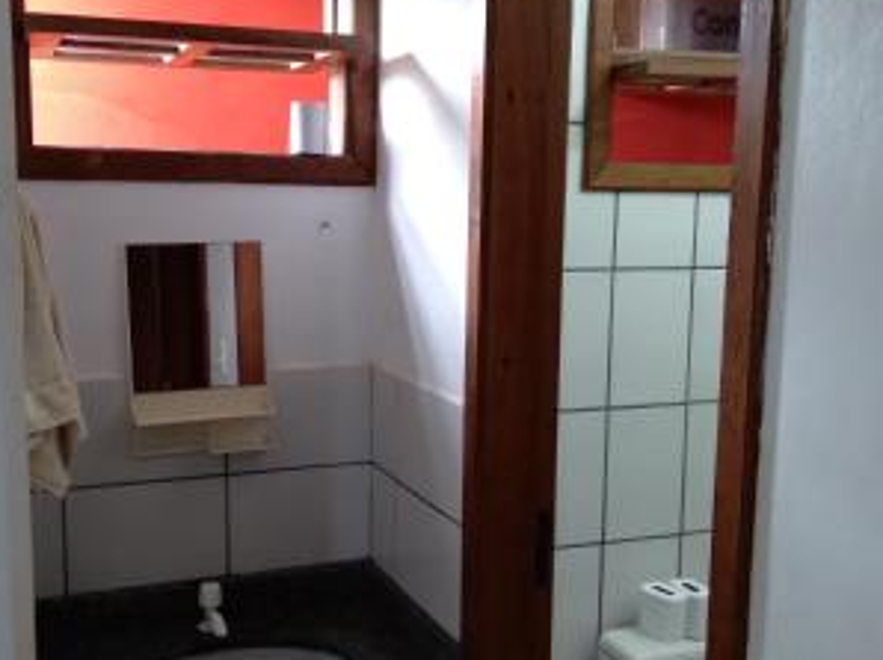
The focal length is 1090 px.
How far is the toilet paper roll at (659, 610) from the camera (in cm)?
191.1
